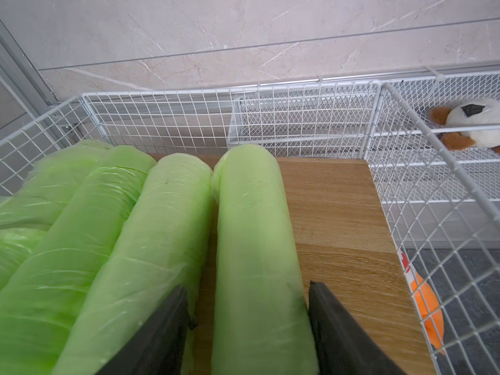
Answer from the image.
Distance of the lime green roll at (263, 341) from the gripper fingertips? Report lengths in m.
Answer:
0.024
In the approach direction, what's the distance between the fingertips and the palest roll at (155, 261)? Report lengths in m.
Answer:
0.011
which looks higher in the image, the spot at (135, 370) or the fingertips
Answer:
the fingertips
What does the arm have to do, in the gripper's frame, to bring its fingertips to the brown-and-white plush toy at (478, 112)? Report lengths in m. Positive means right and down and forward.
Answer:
(0.273, -0.042, 0.191)
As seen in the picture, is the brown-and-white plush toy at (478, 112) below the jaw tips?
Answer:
no
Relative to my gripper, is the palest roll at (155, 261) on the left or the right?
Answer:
left
